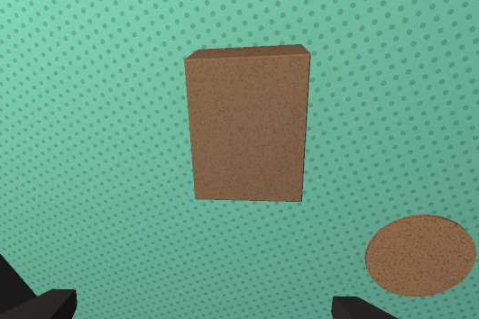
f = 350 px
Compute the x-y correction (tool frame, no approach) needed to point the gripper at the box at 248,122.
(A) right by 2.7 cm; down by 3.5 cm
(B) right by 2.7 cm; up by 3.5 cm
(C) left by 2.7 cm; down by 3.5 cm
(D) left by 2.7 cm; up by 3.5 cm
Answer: B
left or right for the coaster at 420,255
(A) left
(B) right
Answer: B
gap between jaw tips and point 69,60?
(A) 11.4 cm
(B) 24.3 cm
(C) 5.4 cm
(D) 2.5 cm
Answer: B
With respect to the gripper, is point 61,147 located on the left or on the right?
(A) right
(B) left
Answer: B
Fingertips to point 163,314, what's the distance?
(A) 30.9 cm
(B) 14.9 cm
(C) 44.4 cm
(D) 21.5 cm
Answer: A
